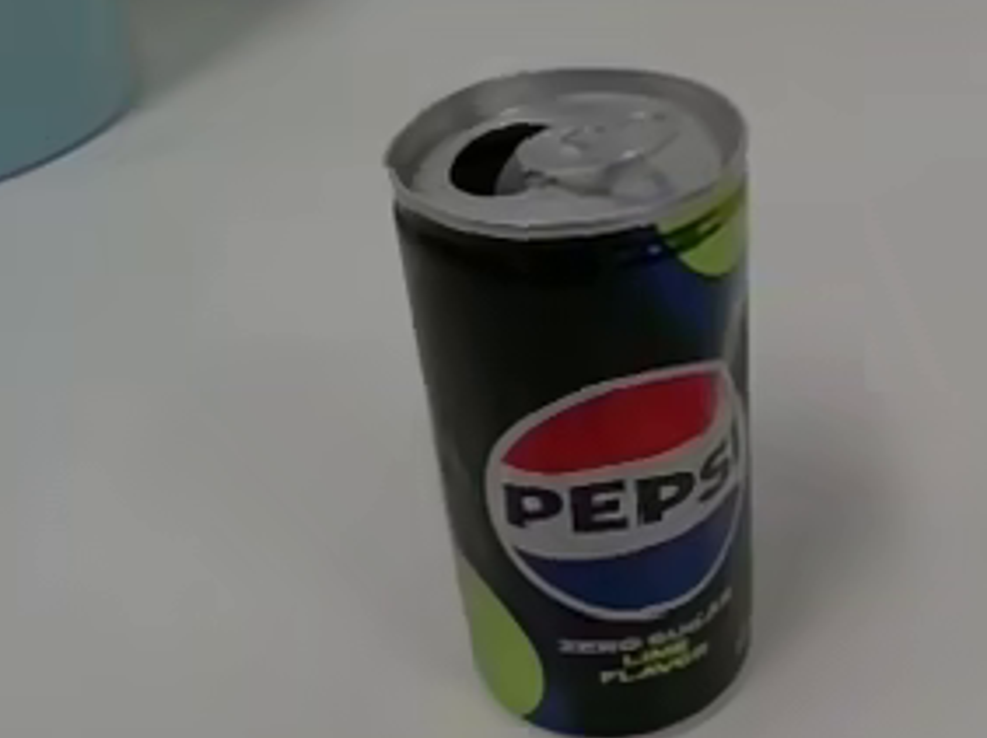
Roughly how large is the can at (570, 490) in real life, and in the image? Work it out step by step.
Physical size ≈ 11.0 cm
Edges: (564, 71), (575, 732)
Size in the image = √((575 − 564)² + (732 − 71)²) = 661 px
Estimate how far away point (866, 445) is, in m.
0.301
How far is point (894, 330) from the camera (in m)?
0.337
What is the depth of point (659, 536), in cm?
21.1
